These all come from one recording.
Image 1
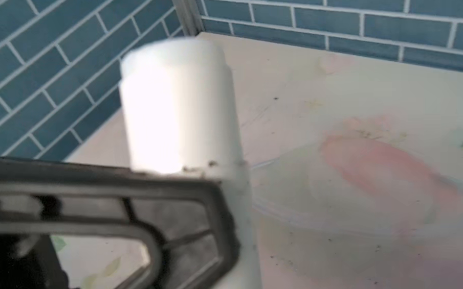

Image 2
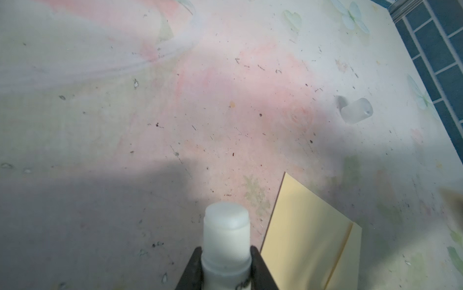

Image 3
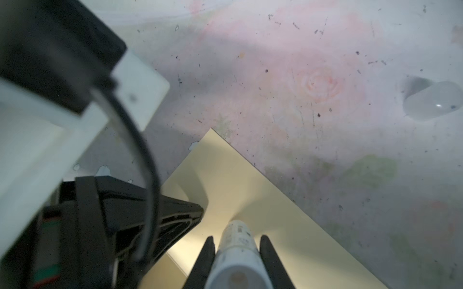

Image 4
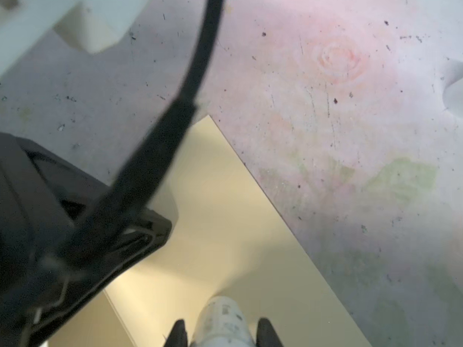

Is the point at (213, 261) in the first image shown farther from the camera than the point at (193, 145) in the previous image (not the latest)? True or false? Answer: False.
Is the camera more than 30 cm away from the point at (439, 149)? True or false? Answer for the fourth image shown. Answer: False.
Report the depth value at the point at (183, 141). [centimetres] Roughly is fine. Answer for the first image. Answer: 7
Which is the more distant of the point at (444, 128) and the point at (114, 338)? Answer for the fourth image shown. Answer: point at (444, 128)
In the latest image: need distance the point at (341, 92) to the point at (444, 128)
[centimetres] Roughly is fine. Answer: 8
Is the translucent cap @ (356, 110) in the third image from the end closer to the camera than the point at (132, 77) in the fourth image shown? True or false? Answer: False.
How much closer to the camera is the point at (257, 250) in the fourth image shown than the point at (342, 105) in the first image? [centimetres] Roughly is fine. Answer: 35
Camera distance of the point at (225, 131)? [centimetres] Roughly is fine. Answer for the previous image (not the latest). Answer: 17
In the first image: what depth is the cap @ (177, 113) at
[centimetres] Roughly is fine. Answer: 7
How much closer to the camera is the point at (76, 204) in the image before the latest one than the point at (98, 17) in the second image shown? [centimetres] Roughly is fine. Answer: 6
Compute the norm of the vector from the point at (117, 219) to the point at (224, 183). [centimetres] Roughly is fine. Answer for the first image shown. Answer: 2
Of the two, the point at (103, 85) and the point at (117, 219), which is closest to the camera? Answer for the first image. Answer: point at (117, 219)
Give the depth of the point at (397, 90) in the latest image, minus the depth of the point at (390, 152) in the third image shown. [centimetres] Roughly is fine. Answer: 4
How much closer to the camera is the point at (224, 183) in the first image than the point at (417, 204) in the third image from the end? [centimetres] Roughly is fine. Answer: 18
